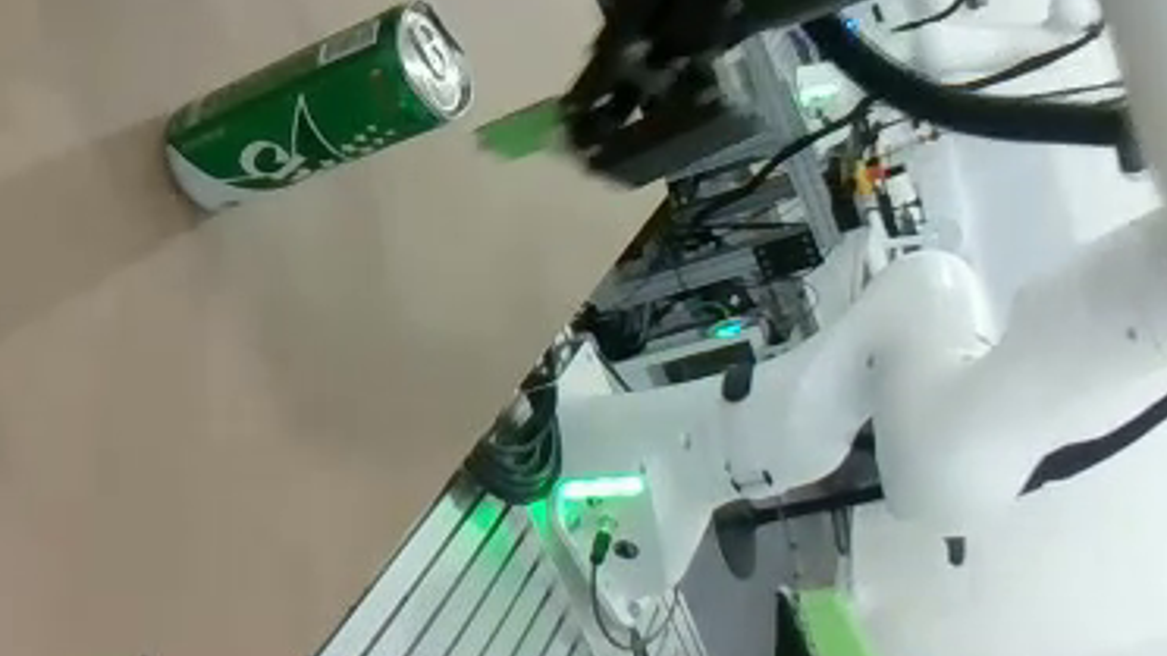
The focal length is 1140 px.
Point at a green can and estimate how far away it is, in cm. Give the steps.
Location: (381, 83)
Edge pixels: (292, 56), (339, 162)
Apparent span = √((339 - 292)² + (162 - 56)²) = 116 px
Actual span ≈ 4.7 cm
Depth = focal length × actual span / apparent span = 1140 × 4.7 / 116 = 46.2 cm
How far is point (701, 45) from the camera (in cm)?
37.2
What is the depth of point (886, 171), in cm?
267.1
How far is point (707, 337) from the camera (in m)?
2.812
